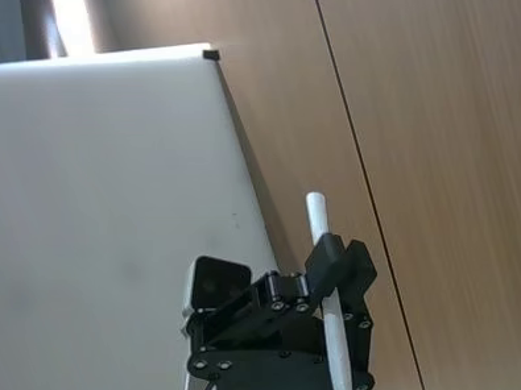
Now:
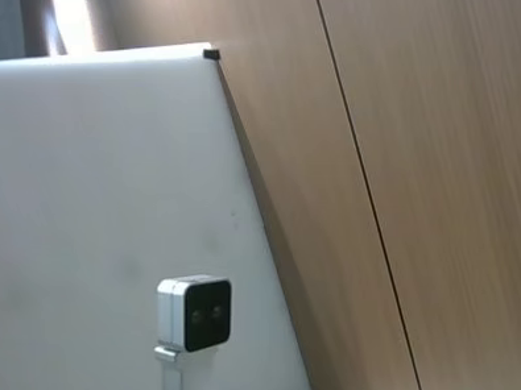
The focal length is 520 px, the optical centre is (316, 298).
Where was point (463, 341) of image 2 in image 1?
[465, 339]
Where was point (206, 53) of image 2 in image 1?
[205, 53]
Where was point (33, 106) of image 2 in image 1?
[34, 108]
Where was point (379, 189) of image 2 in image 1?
[379, 187]
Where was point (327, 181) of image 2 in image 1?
[328, 180]
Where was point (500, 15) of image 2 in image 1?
[499, 11]
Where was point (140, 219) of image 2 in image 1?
[141, 220]
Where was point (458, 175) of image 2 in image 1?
[458, 173]
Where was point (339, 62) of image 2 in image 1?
[338, 61]
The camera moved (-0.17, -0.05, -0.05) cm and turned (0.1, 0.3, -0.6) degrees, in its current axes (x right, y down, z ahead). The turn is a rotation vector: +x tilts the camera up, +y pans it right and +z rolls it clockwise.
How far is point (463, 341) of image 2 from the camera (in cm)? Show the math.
Same point in image 1: (465, 339)
Lens distortion: small
Without the rotation = (465, 339) rotated by (-0.1, -0.3, 0.6) degrees = (462, 341)
Parallax in x = 462 - 463 = -1 px, too small to triangulate
Depth by eye: about 60.2 cm
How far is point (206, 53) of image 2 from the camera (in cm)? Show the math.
Same point in image 1: (205, 53)
Lens distortion: small
Without the rotation = (205, 53) rotated by (-0.1, -0.3, 0.6) degrees = (205, 53)
Parallax in x = 205 - 206 = -1 px, too small to triangulate
Depth by eye: about 95.0 cm
